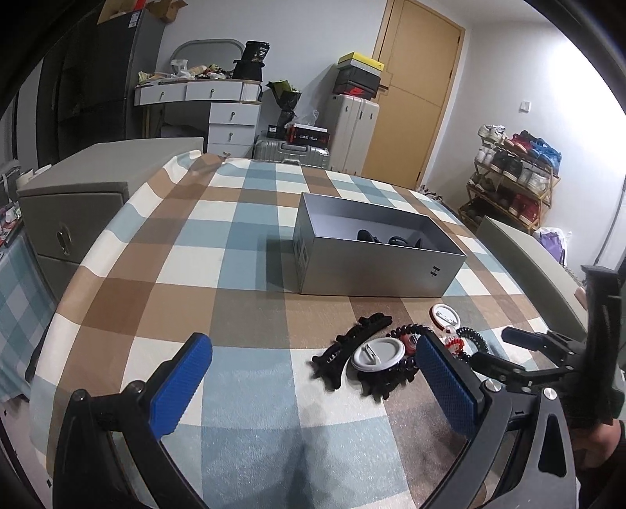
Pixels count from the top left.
- how far between the white dresser seen at [218, 106] and the red-rimmed white pin badge seen at [445, 315]
- 67.0in.
- how far between pixel [179, 440] and the table seen at [218, 242]
- 8.4in.
- how far between the open grey box seen at [375, 250] and pixel [429, 112]
- 99.4in.
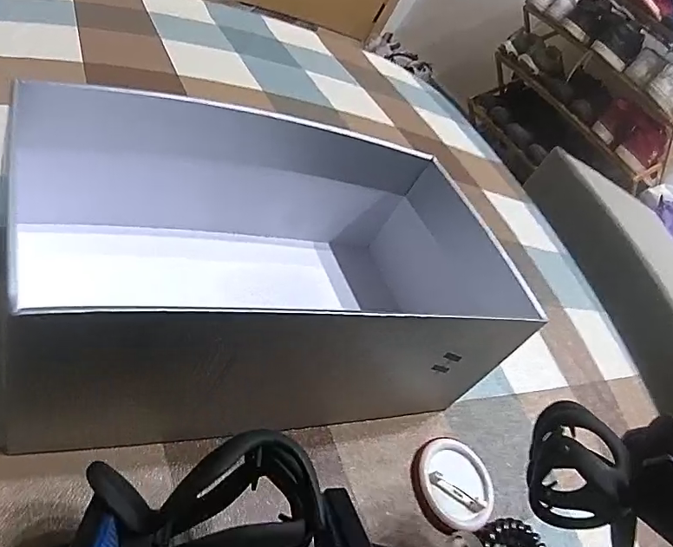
- how far between pixel [417, 133] and pixel [645, 450]
- 14.7in.
- how far between the open grey box seen at [219, 369] and the round red-rimmed badge seen at [453, 482]
- 4.7in.
- how far between pixel [62, 454] and pixel [597, 126]
- 63.1in.
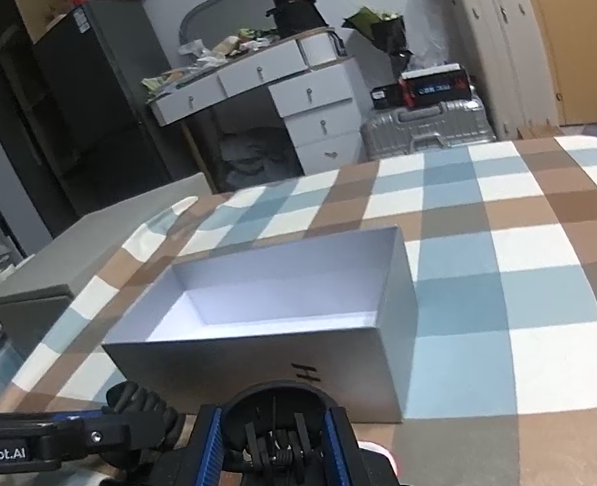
- how far between the open grey box seen at [264, 362] and pixel [174, 133]
- 82.6in.
- how far between pixel [37, 20] and pixel [191, 281]
- 100.1in.
- how far between pixel [150, 204] and pixel [353, 330]
- 23.3in.
